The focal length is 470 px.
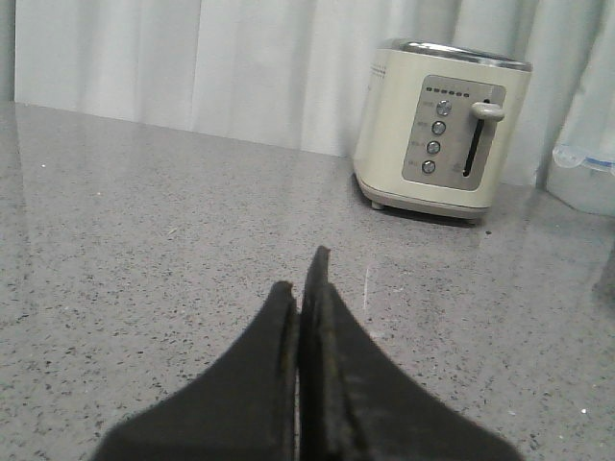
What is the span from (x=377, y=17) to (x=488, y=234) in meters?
0.387

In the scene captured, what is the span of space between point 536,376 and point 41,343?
277mm

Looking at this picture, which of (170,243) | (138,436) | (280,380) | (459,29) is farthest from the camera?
(459,29)

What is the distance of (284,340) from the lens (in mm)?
94

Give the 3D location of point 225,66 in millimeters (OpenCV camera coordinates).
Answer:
(-128, -220, 730)

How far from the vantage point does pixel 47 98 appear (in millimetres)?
759

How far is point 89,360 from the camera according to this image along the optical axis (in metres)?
0.237

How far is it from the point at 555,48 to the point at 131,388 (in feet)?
2.376

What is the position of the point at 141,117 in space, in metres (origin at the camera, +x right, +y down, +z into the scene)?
(-0.268, -0.147, 0.762)

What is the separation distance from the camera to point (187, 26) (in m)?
0.714

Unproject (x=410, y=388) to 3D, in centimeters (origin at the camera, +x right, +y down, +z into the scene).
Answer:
(1.6, 2.8, 7.4)

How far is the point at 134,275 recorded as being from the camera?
0.320 meters

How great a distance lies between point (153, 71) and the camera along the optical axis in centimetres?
73.8

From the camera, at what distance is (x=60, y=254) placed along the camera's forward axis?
1.092 ft

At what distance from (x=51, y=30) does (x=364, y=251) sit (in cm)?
62.3

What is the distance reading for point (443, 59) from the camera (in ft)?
1.501

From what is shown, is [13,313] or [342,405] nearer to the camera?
[342,405]

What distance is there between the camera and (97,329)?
261 millimetres

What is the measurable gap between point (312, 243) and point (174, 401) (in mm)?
352

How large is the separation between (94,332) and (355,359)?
219 millimetres

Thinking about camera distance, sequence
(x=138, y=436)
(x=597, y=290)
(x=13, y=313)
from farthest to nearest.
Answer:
1. (x=597, y=290)
2. (x=13, y=313)
3. (x=138, y=436)

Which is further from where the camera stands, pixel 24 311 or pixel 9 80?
pixel 9 80

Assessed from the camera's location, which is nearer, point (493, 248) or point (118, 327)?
point (118, 327)
